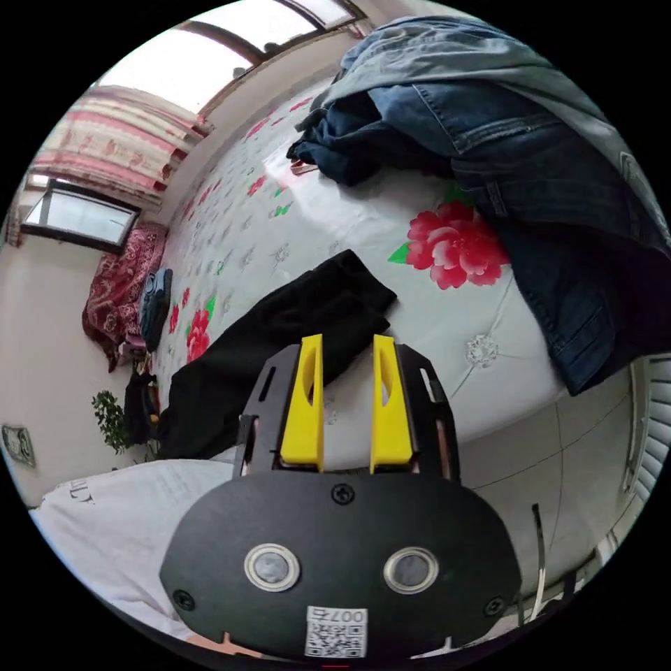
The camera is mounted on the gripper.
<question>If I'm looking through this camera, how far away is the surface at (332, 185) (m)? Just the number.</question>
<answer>0.350</answer>
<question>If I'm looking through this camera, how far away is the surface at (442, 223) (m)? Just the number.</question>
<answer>0.233</answer>
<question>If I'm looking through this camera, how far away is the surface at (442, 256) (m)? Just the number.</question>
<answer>0.231</answer>
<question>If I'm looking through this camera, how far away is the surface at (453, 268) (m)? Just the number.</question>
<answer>0.222</answer>
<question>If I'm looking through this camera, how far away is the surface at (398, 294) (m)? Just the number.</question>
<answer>0.258</answer>
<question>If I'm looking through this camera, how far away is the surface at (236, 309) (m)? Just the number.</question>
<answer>0.450</answer>
